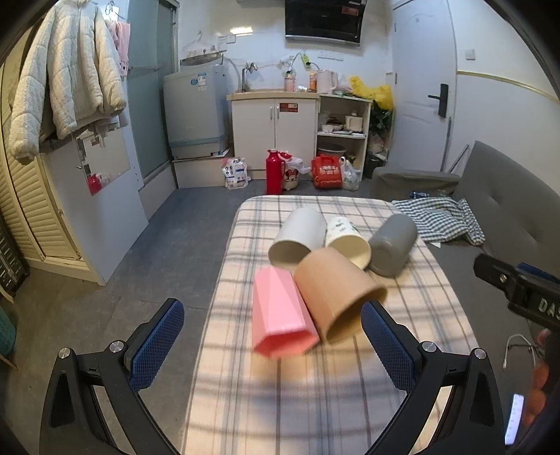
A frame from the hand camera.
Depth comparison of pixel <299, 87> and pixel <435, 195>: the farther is pixel <299, 87>.
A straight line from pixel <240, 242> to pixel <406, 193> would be 952 mm long.
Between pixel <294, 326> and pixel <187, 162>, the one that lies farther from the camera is pixel <187, 162>.
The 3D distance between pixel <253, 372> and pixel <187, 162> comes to 1889 mm.
